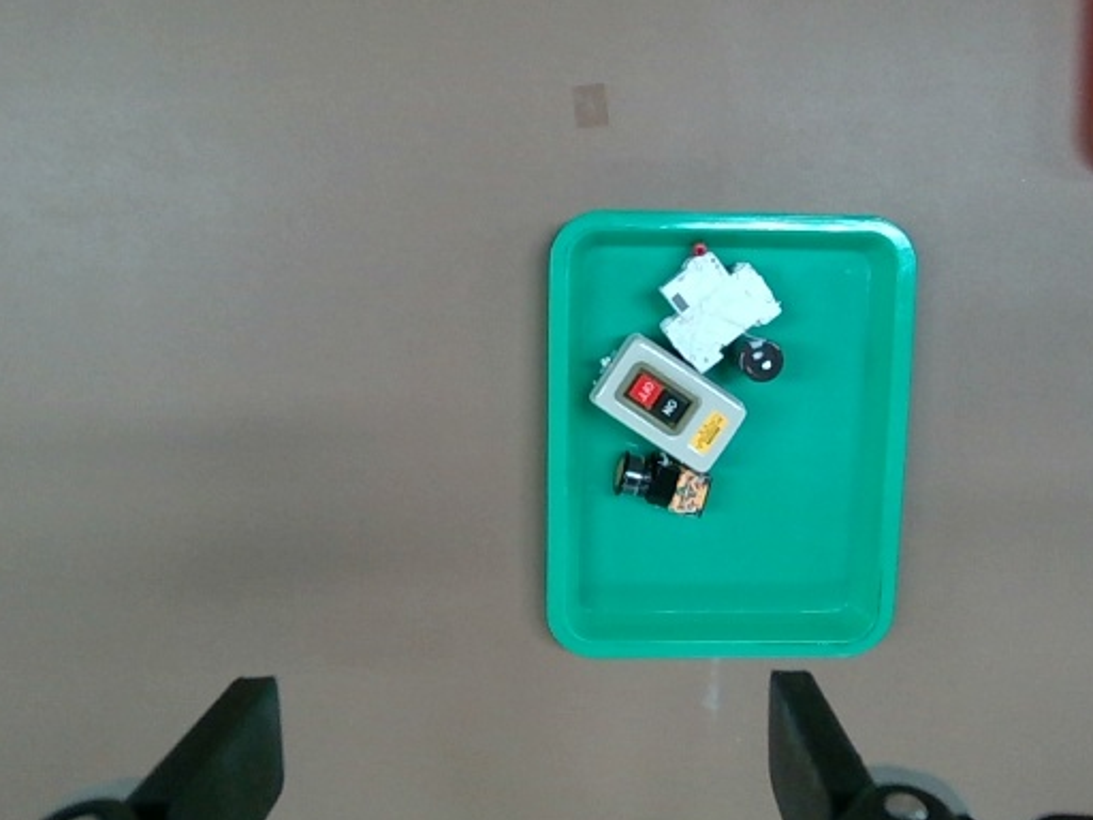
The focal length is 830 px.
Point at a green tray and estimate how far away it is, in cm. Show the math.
Position in the image: (784, 571)
Opposite edges: (722, 656), (734, 214)
Size in pixels = sqrt((734 - 722)**2 + (656 - 214)**2) = 442 px
Physical size ~ 32.7 cm
Depth = focal length * physical size / size in pixels = 830 * 32.7 / 442 = 61.4 cm
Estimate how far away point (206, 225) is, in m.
0.597
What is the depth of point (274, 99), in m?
0.587
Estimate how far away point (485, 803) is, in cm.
66.5
